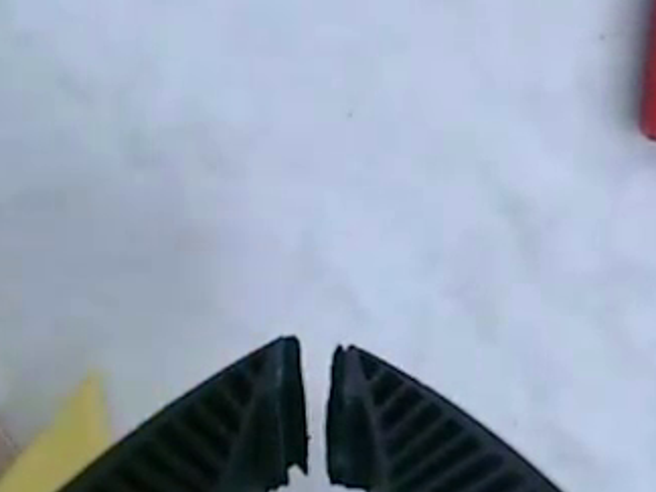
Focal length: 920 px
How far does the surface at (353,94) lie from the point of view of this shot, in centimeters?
14.7 cm.
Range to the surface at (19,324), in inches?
6.7 in.
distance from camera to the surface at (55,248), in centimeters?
16.4 cm.
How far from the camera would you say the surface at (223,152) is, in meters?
0.153 m.
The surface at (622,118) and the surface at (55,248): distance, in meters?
0.099 m.
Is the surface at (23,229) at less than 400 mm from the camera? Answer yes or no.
Yes.
